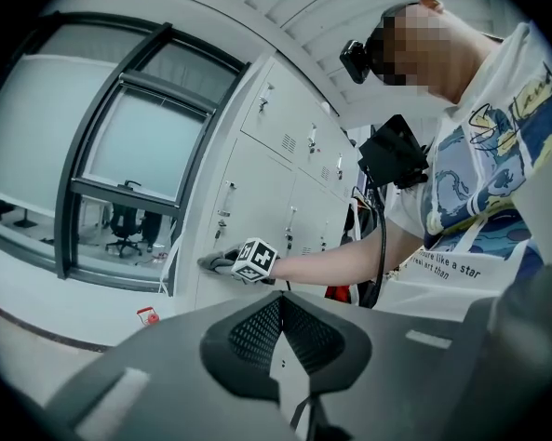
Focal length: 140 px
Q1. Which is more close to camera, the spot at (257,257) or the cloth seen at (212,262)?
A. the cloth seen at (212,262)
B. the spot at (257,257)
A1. B

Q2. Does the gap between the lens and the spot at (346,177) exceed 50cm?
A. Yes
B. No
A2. A

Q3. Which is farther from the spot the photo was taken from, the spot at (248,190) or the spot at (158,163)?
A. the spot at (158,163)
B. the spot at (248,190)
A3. A

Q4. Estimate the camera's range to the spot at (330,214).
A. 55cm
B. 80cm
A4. B

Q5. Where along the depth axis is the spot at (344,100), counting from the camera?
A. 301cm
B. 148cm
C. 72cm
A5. B

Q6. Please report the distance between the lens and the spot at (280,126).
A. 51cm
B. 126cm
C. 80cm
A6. A

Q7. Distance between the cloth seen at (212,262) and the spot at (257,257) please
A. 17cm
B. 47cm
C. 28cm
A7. A

